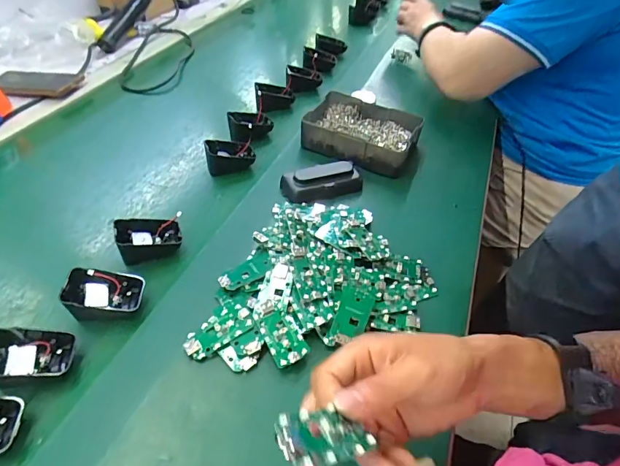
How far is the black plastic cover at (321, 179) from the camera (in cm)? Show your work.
Opposite edges: (280, 189), (360, 175)
Actual size ≈ 10.7 cm
Size in pixels = √((360 − 280)² + (189 − 175)²) = 81 px
Focal length ≈ 410 px
Distance from the camera = focal length × actual size ÷ size in pixels = 410 × 10.7 ÷ 81 = 54.2 cm
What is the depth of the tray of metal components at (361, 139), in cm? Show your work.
Opposite edges: (303, 115), (414, 150)
Actual size ≈ 17.6 cm
Size in pixels = √((414 − 303)² + (150 − 115)²) = 116 px
Distance from the camera = focal length × actual size ÷ size in pixels = 410 × 17.6 ÷ 116 = 62.2 cm
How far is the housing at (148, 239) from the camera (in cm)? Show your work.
Opposite edges: (114, 240), (182, 240)
Actual size ≈ 7.6 cm
Size in pixels = 182 − 114 = 68 px
Distance from the camera = focal length × actual size ÷ size in pixels = 410 × 7.6 ÷ 68 = 45.8 cm
